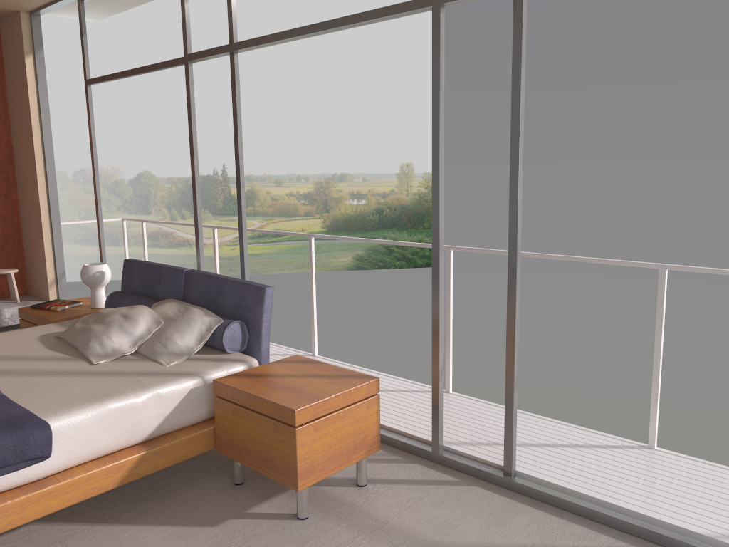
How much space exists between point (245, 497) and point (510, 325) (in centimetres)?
156

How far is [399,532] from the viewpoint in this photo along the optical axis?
2.81 metres

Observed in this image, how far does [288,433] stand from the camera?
281cm

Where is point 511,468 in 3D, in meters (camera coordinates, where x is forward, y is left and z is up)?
(3.17, -0.74, -0.98)

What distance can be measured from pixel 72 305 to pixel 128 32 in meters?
19.8

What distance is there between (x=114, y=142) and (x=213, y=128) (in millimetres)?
3501

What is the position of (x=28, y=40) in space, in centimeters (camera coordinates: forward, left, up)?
(621, 331, 229)

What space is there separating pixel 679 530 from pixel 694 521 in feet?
0.29

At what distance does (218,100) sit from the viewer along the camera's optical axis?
22593mm

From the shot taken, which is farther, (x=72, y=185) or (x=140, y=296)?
(x=72, y=185)

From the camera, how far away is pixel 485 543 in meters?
2.72

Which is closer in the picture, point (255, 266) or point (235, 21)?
point (235, 21)

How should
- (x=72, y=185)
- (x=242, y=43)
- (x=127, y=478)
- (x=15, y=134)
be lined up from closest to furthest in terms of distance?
(x=127, y=478) → (x=242, y=43) → (x=15, y=134) → (x=72, y=185)

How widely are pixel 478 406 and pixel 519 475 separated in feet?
2.90

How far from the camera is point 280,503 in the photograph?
307 cm

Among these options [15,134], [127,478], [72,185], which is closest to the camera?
[127,478]

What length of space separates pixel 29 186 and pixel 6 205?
418 millimetres

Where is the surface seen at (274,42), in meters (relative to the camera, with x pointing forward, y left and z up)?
(3.90, 0.56, 1.43)

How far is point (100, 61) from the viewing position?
21.8 m

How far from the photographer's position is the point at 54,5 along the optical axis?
585cm

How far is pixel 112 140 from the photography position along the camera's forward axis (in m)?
22.3

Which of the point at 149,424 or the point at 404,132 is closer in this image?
the point at 149,424

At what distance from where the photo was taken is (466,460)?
3.36 metres
